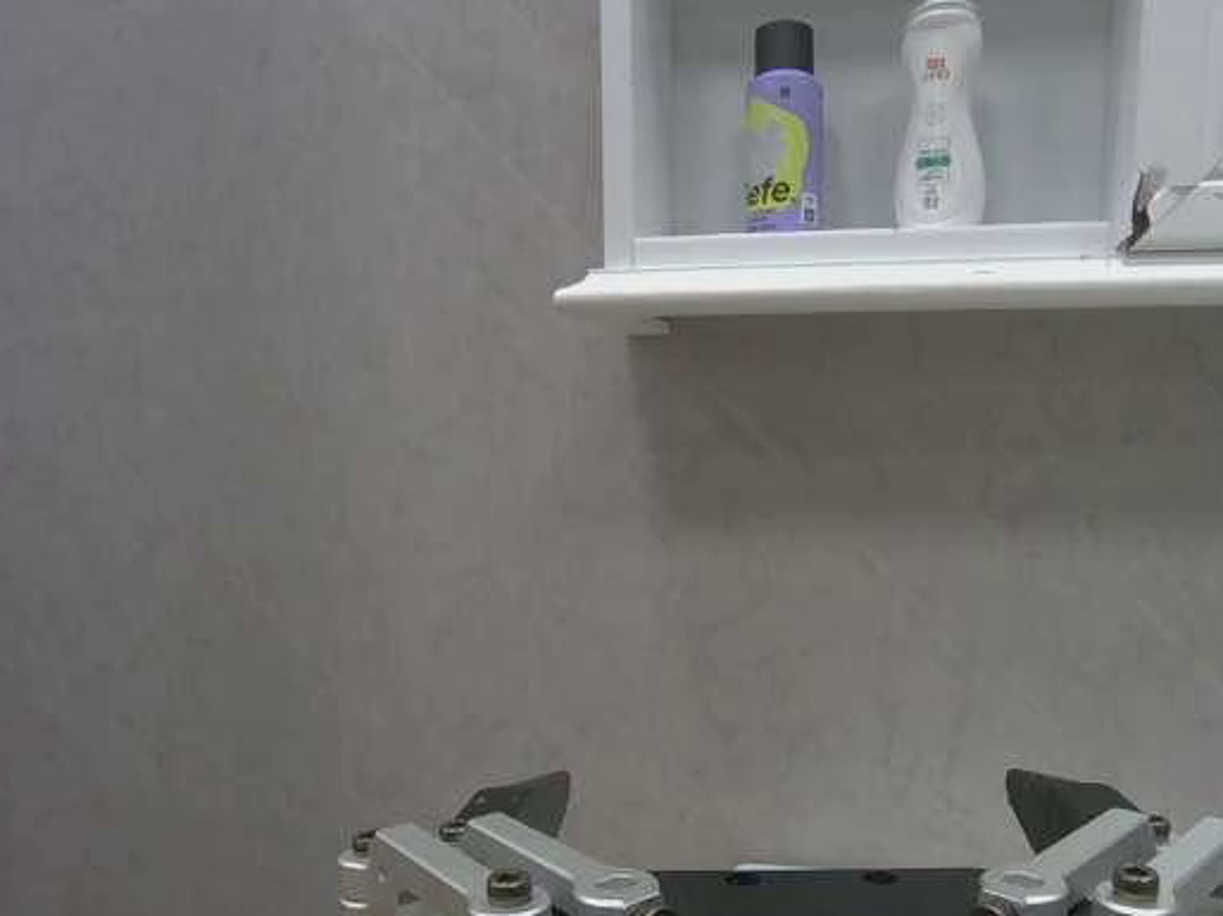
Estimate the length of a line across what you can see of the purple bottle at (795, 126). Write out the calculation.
True size ≈ 4.2 cm
Edge pixels: (748, 126), (822, 126)
Apparent size = 822 - 748 = 74 px
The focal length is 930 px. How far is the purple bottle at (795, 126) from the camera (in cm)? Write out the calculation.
Distance from the camera = focal length · true size / apparent size = 930 · 4.2 / 74 = 52.8 cm
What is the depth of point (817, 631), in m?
0.62
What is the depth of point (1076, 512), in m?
0.58
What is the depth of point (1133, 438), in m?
0.57
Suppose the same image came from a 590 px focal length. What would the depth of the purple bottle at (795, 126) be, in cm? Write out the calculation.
Distance from the camera = focal length · true size / apparent size = 590 · 4.2 / 74 = 33.5 cm
